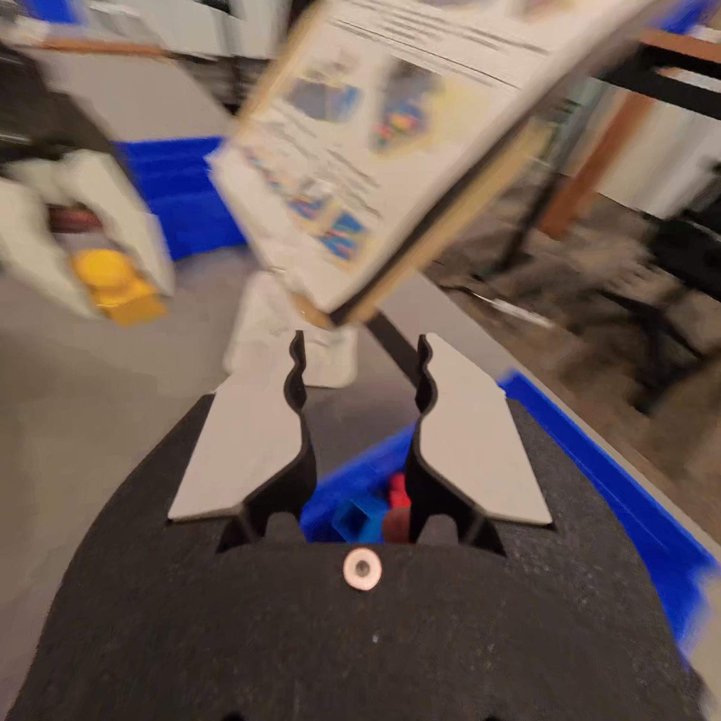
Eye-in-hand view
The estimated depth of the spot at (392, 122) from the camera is 0.25 m.
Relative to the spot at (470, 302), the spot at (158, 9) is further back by 1.62 m.
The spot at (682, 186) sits 2.61 m from the camera.
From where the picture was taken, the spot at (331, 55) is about 0.31 m away.
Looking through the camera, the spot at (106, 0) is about 1.67 m away.
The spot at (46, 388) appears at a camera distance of 0.35 m.
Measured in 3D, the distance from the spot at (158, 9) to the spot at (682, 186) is 5.60 m.
